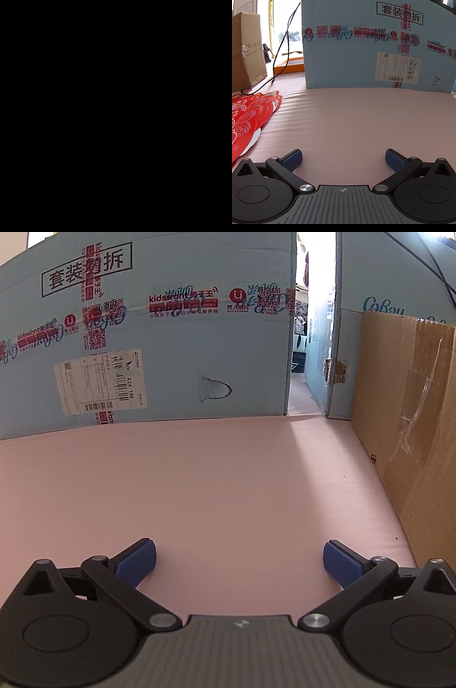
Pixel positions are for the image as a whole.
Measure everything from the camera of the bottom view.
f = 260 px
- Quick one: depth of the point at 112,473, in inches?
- around 9 inches
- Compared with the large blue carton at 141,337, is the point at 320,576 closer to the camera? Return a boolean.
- true
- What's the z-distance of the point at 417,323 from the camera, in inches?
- around 5 inches
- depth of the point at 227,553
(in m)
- around 0.16 metres
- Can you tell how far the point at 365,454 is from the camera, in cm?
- around 25 centimetres
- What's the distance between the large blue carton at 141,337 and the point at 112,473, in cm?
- around 16 centimetres
